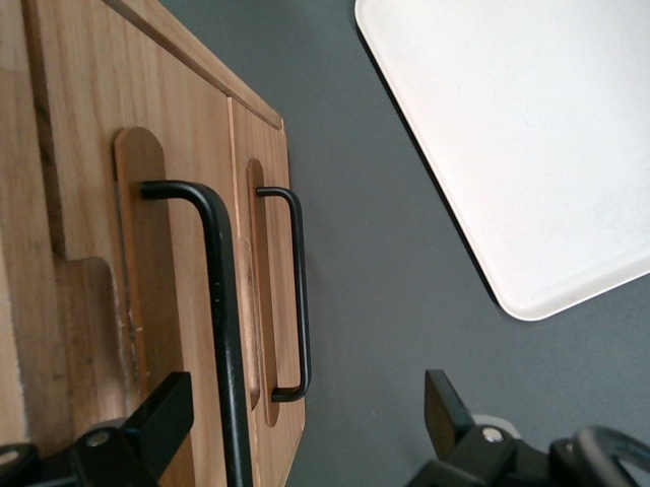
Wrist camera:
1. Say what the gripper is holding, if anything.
Nothing
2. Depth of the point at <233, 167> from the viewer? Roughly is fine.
Roughly 257 millimetres.
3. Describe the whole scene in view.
A light wooden cabinet with two black bar handles stands on the left, against a plain grey surface. A white, tray-like object with rounded corners is at the upper right. Two black gripper fingers reach in from the bottom edge.
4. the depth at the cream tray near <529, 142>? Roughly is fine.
The camera is 388 millimetres from the cream tray near <529, 142>.
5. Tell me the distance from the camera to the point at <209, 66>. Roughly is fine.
I'd say 224 millimetres.
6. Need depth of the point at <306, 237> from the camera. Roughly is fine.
I'd estimate 430 millimetres.
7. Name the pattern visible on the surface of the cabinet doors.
Wood grain
